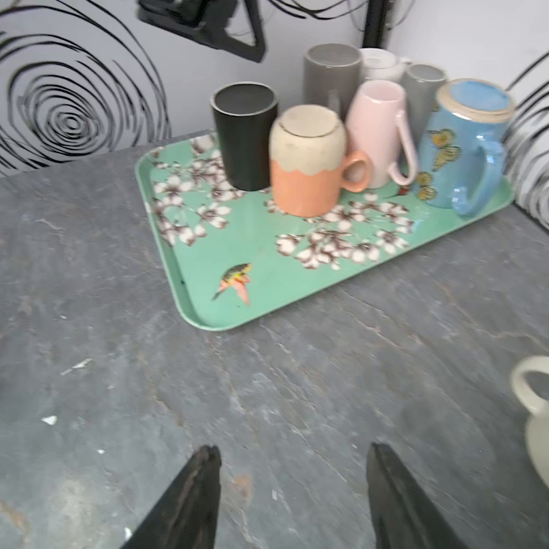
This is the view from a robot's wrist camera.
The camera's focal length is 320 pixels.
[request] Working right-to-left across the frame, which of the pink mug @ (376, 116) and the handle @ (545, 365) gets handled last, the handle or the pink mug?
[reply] the pink mug
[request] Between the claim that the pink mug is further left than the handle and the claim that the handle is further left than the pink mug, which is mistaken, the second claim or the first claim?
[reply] the second claim
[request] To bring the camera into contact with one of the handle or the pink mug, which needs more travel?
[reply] the pink mug
